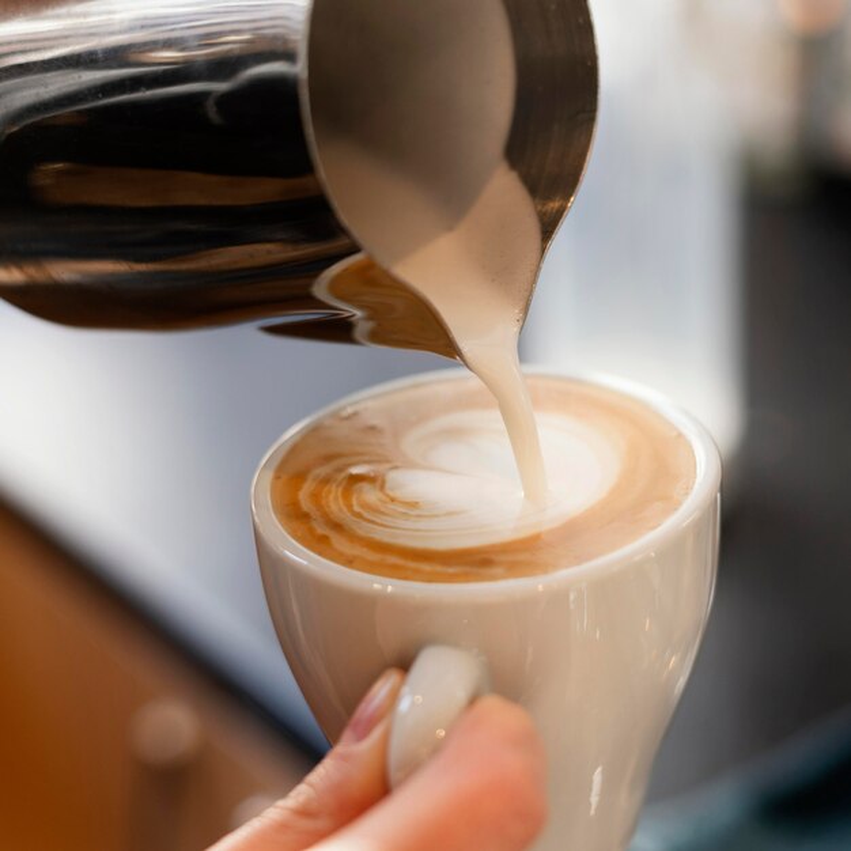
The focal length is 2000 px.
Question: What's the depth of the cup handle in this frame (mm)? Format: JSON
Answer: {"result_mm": 346}

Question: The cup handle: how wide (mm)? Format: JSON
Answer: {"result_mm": 11}

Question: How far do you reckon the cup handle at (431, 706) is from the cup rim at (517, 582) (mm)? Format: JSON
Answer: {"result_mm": 27}

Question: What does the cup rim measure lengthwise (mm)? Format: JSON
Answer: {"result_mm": 89}

